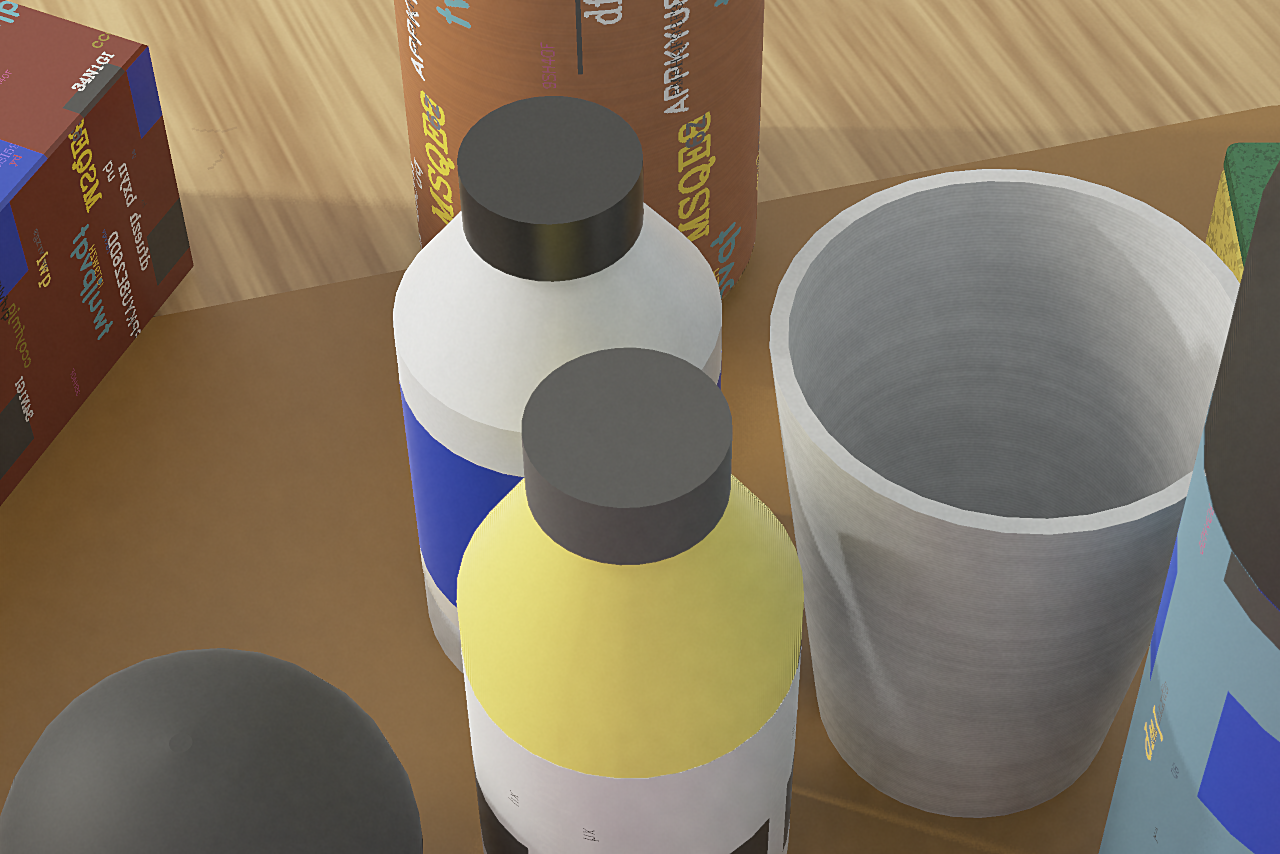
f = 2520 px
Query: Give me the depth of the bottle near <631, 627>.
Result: 36.3 cm.
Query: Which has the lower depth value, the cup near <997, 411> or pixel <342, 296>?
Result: The cup near <997, 411>.
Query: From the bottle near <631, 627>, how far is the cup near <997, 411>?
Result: 12.2 cm.
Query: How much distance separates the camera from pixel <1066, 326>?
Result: 44.2 cm.
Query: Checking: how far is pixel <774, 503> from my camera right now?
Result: 50.7 cm.
